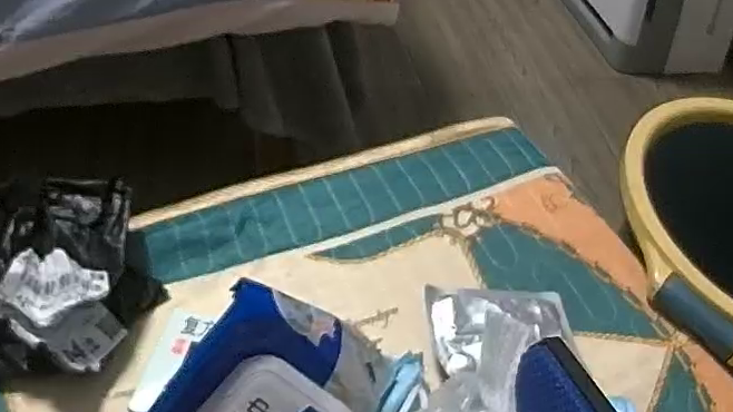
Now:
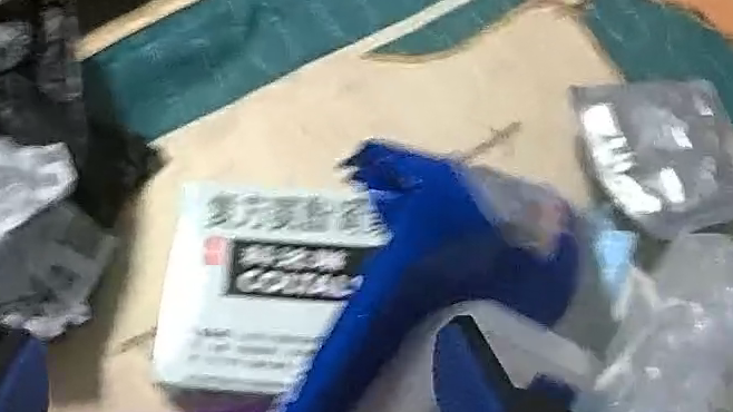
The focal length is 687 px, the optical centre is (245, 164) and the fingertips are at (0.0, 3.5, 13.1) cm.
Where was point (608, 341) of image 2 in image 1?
out of view
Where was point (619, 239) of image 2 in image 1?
[413, 371]
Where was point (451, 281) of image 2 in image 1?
[257, 343]
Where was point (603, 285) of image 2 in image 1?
[392, 390]
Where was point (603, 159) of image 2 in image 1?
[439, 333]
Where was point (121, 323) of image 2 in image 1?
[121, 379]
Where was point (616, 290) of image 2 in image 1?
[403, 396]
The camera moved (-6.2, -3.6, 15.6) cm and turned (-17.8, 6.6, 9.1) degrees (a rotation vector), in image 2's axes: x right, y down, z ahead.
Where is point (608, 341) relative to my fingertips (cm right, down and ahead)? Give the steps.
In image 1: out of view, so can't triangulate
Depth ≈ 15.1 cm
Right of the camera ≈ 9.1 cm
Down from the camera ≈ 4.4 cm
From the fingertips = (right, down, depth) - fingertips = (9.1, 4.4, 15.1) - (0.0, 3.5, 13.1) = (9.1, 0.9, 2.0) cm
Between the fingers? no
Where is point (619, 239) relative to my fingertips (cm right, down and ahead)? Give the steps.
In image 1: (413, 371)
Lens distortion: too large to triangulate
Depth ≈ 18.0 cm
Right of the camera ≈ 11.0 cm
Down from the camera ≈ 2.2 cm
From the fingertips = (right, down, depth) - fingertips = (11.0, 2.2, 18.0) - (0.0, 3.5, 13.1) = (11.0, -1.3, 4.9) cm
Between the fingers? no
